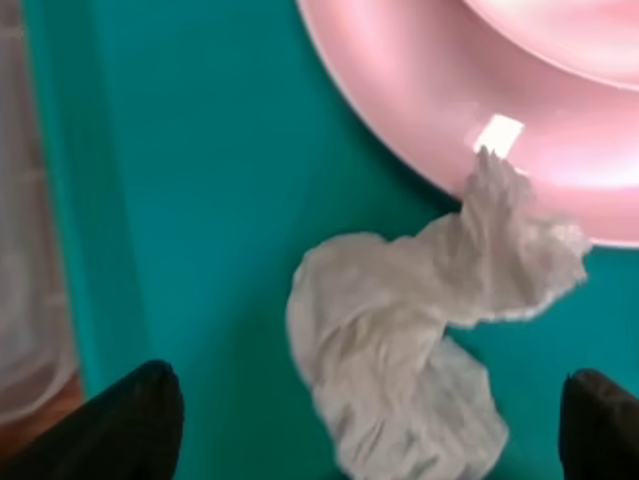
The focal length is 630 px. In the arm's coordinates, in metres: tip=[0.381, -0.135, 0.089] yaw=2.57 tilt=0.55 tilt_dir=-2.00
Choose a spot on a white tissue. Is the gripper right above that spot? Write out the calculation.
White tissue: at (489, 265)
Going straight down, the gripper lands at: (389, 329)
Offset right in the picture ≈ 0.024 m
Offset up in the picture ≈ 0.017 m
Picture right, in the arm's axes = (cos(yaw), sin(yaw)) = (cos(2.57), sin(2.57)) = (-0.841, 0.541)
Picture up, in the arm's axes = (-sin(yaw), cos(yaw)) = (-0.541, -0.841)
Move = offset right × picture right + offset up × picture up = 0.024 × (-0.841, 0.541) + 0.017 × (-0.541, -0.841) = (-0.029, -0.001) m
Goal = tip + move = (0.381, -0.135) + (-0.029, -0.001) = (0.352, -0.136) m
Distance to move = √((-0.029)² + (-0.001)²) = 0.029 m
Lined up (within 0.02 m)? 0.029 ≥ 0.02, so no
